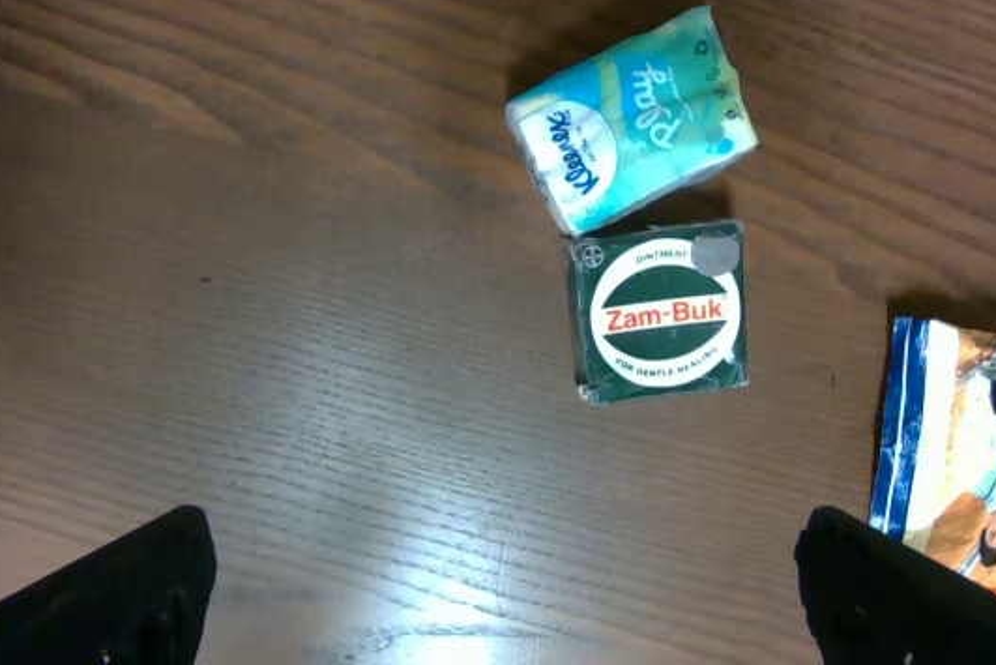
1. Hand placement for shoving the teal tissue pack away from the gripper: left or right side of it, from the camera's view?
left
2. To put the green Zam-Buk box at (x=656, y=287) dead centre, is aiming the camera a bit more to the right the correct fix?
yes
